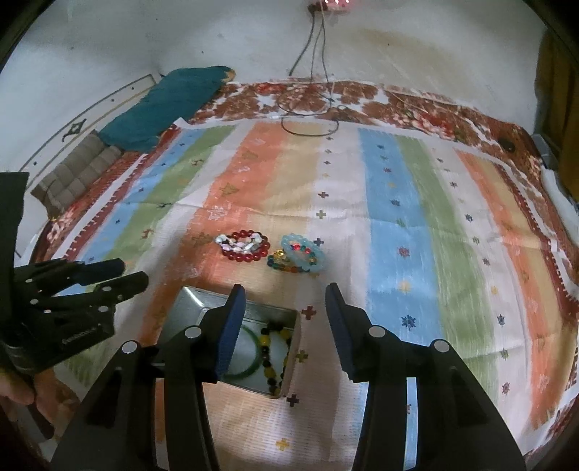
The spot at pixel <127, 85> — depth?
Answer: 69.5 centimeters.
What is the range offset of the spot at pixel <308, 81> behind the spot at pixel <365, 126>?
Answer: 18.5 centimeters.
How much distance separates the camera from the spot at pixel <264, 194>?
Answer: 42.3 centimeters.
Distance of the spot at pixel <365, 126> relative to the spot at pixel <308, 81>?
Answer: 40.4 centimeters.
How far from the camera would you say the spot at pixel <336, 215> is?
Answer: 37.2 centimeters.
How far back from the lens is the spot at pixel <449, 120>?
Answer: 60.6 centimeters.
